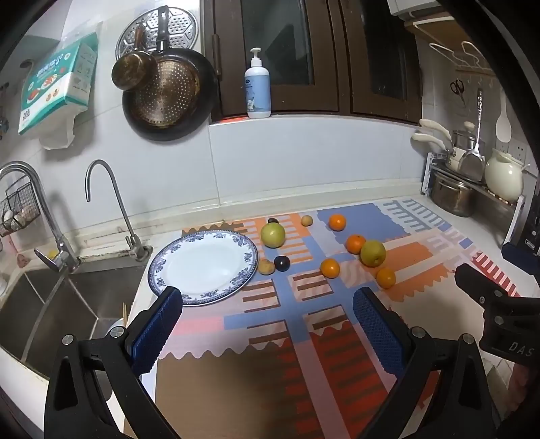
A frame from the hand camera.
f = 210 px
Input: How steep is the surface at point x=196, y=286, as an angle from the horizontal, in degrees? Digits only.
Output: 5
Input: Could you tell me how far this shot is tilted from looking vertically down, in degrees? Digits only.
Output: 61
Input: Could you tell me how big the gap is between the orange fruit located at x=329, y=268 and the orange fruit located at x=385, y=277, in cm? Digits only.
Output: 6
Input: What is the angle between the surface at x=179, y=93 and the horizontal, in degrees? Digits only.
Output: 87
